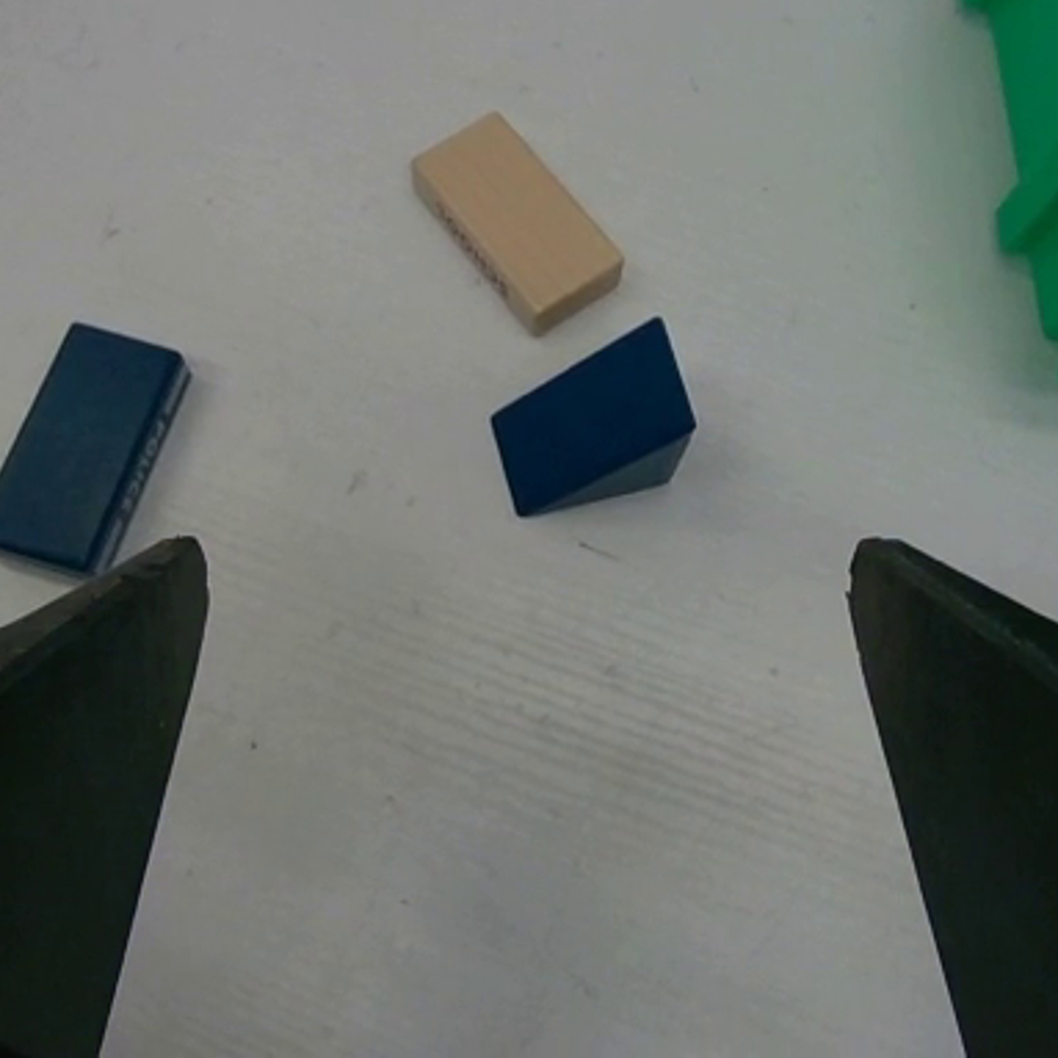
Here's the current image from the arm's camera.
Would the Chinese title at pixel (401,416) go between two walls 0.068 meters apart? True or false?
Chinese title not visible.
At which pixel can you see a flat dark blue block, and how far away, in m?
(87,446), 0.258 meters
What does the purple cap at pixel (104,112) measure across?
Not found.
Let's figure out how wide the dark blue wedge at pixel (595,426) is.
About 0.033 meters.
